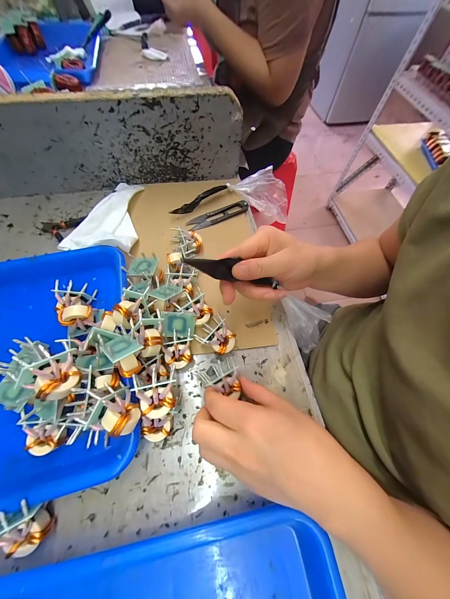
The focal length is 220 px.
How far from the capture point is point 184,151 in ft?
1.138

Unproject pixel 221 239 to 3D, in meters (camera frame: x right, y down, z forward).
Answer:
(-0.006, -0.095, 0.345)

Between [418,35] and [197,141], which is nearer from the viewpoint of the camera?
[197,141]

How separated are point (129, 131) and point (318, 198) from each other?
131.7 centimetres

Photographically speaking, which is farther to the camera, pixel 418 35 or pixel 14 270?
pixel 418 35

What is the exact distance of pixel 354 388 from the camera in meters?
0.290

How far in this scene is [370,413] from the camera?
268 millimetres

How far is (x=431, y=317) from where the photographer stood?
19.1cm

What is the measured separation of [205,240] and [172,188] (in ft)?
0.429

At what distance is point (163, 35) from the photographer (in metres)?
0.657

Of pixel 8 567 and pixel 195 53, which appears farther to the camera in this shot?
pixel 195 53

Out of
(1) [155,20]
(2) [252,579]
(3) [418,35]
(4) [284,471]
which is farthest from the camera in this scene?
(3) [418,35]

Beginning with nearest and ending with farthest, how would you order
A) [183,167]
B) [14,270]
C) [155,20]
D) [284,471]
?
[284,471] < [14,270] < [183,167] < [155,20]

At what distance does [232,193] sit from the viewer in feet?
1.234

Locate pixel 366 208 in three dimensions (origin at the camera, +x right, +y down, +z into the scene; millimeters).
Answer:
(827, -531, 1287)

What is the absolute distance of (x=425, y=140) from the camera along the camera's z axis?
0.915 metres

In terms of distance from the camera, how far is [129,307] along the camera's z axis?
0.721ft

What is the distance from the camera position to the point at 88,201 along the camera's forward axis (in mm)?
362

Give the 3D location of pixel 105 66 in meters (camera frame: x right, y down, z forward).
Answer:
(-0.301, -0.591, 0.557)

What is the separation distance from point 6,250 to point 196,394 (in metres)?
0.336

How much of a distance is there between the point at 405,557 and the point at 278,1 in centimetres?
79.1

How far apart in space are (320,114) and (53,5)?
161.5 centimetres

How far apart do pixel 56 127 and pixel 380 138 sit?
123.7 cm
